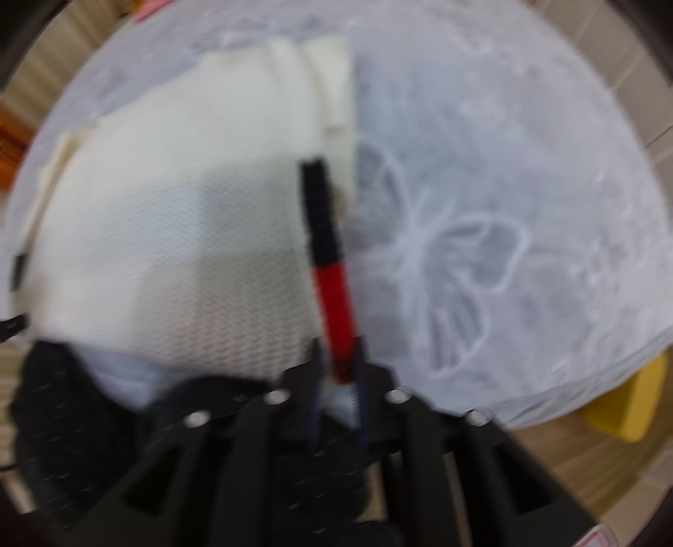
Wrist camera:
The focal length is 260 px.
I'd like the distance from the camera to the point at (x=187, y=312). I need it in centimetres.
about 13.1 cm
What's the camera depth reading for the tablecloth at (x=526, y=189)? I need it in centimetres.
about 14.9 cm
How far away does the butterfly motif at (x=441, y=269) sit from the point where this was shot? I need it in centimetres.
about 14.3 cm
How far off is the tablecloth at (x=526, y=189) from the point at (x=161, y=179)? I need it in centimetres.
about 26.4 cm
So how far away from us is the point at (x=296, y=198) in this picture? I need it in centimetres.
about 12.3 cm
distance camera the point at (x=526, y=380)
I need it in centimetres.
about 13.1 cm
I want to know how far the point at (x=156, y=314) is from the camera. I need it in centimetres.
about 13.3 cm
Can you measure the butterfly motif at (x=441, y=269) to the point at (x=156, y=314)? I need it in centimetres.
about 17.6 cm
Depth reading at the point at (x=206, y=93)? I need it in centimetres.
about 14.3 cm
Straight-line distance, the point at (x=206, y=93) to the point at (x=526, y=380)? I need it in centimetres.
about 31.3 cm
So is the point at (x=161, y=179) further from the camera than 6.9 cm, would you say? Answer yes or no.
yes
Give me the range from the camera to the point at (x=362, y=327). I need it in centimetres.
about 14.1 cm
